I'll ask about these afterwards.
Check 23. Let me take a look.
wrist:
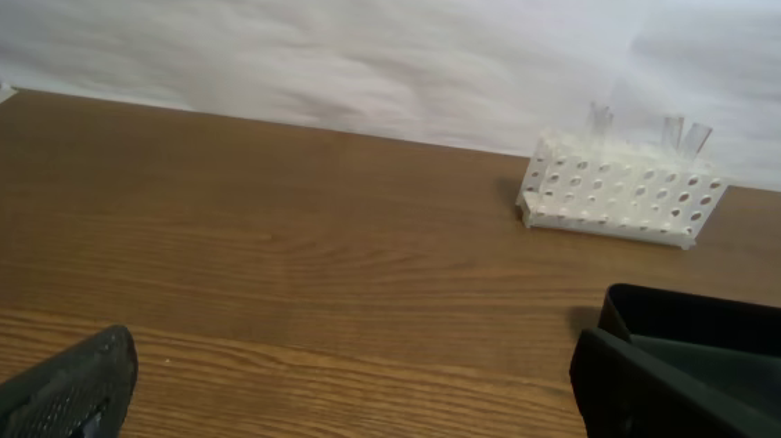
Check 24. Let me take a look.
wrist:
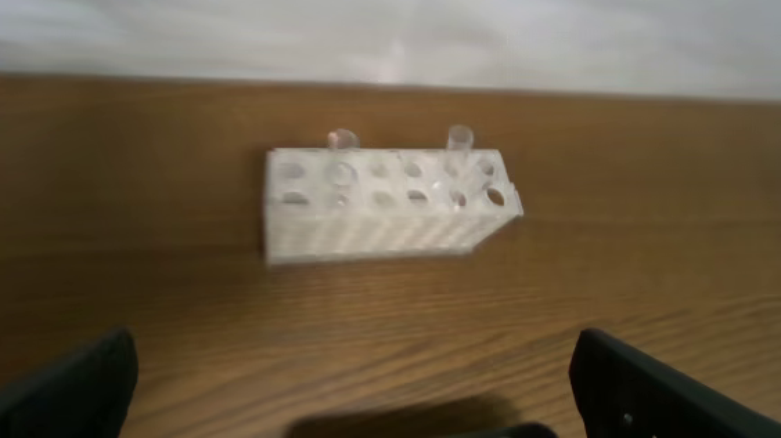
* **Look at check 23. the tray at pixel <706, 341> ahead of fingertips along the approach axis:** 206 millimeters.
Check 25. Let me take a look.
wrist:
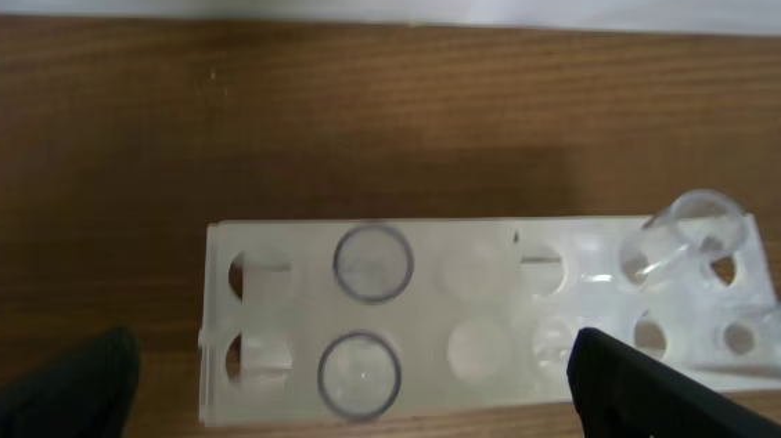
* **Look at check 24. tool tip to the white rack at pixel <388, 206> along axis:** 205 millimeters.
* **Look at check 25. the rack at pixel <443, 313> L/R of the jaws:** Right.
